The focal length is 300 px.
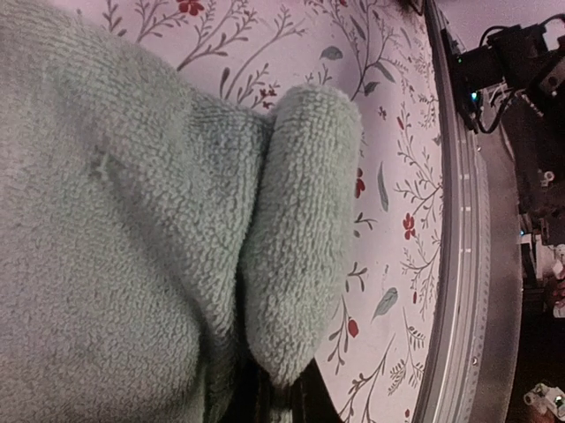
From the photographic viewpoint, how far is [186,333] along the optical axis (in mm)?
78

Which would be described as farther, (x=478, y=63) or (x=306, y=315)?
(x=478, y=63)

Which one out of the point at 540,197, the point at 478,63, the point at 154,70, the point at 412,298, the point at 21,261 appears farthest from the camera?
the point at 478,63

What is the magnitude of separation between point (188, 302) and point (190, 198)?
0.030 m

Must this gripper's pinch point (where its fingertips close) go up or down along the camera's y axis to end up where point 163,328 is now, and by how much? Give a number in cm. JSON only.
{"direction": "up", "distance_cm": 1.8}

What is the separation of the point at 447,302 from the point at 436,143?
149mm

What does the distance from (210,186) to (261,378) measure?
0.055 metres

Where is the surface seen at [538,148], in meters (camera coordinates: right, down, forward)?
(0.131, -0.030, 0.112)

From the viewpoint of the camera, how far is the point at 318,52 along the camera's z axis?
0.161m

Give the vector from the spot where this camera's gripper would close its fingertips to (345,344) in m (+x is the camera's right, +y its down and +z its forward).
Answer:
(0.032, 0.017, 0.044)

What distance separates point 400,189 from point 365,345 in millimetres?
103

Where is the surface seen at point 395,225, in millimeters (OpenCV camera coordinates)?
(73, 11, 181)

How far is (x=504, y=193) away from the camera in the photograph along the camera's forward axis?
46.9cm

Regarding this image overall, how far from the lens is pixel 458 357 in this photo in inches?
9.10

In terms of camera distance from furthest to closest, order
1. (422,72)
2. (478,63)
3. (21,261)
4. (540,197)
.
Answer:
(478,63), (422,72), (540,197), (21,261)

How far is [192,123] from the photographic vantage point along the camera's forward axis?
7.9cm

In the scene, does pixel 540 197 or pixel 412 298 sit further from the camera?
pixel 412 298

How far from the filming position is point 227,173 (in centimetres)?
7.8

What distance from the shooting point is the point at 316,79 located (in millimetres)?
155

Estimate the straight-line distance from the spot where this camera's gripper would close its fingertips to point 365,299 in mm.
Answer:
73

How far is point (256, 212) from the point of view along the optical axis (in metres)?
0.079

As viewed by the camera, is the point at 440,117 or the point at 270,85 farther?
the point at 440,117

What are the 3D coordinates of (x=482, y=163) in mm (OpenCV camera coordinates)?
(295, -64, 368)

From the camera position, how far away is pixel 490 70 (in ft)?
1.068

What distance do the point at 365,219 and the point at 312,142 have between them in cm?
9.3

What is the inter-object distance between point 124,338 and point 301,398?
49mm

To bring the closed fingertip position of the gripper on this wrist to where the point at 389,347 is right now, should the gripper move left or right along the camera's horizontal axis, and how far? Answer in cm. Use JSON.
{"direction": "right", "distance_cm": 6.6}
